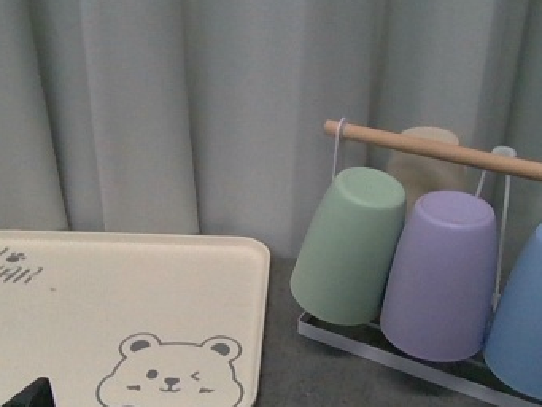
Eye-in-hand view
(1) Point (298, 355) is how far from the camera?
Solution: approximately 53.5 centimeters
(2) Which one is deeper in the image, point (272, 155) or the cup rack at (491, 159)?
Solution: point (272, 155)
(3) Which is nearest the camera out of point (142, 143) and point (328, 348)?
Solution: point (328, 348)
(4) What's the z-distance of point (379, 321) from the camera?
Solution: approximately 52.0 centimeters
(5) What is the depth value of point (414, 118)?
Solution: approximately 63.2 centimeters
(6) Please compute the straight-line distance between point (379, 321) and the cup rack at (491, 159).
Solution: approximately 15.5 centimeters
